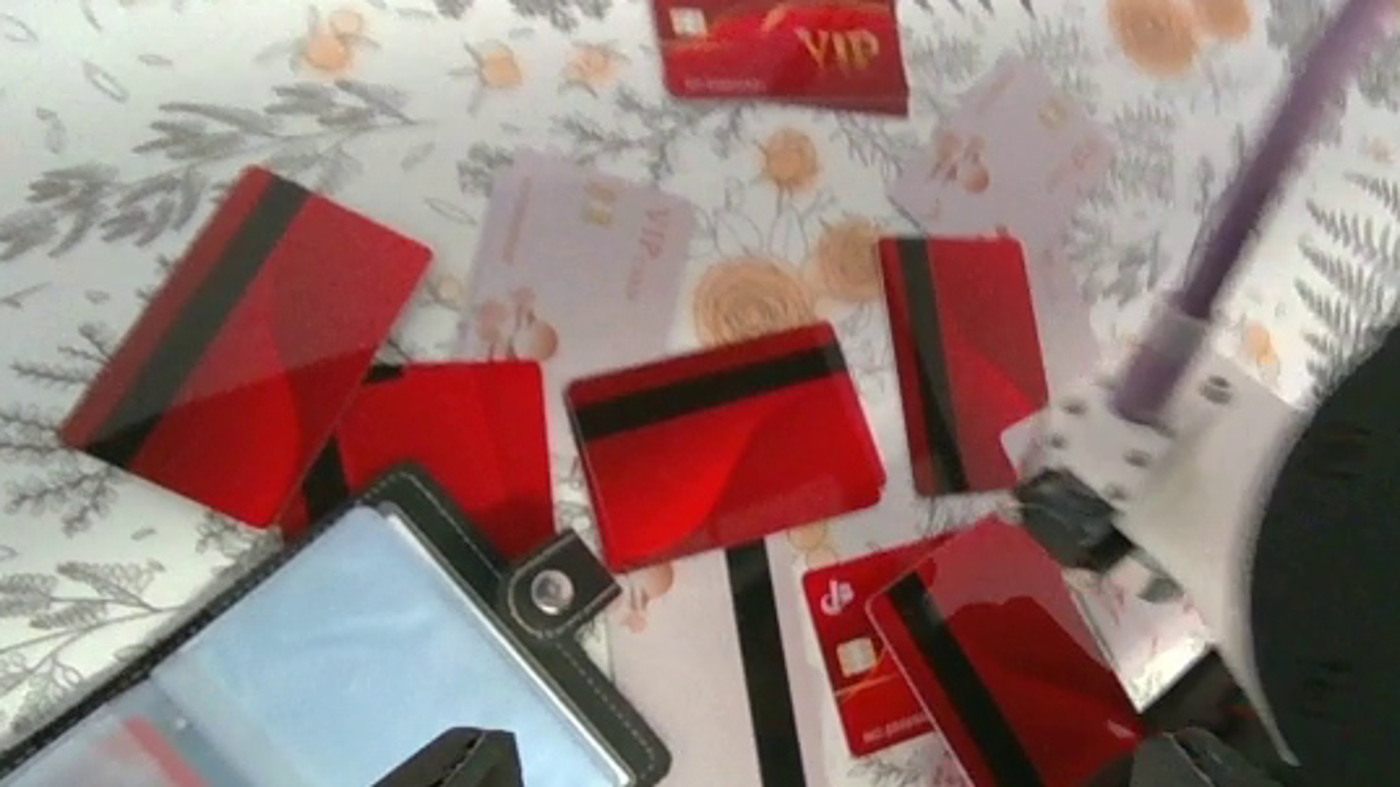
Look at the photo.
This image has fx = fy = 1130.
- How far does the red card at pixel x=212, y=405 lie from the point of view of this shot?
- 27.7 centimeters
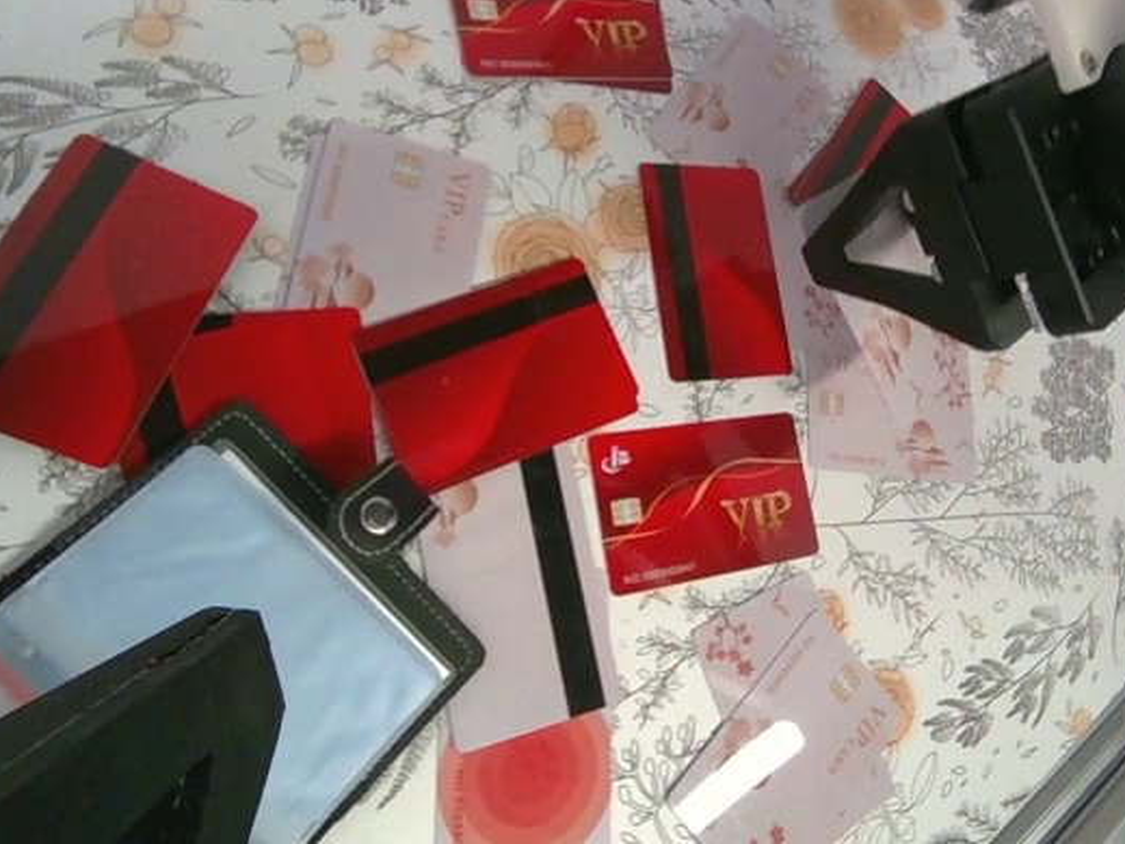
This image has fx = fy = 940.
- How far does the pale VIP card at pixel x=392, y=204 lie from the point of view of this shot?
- 30.6 centimeters
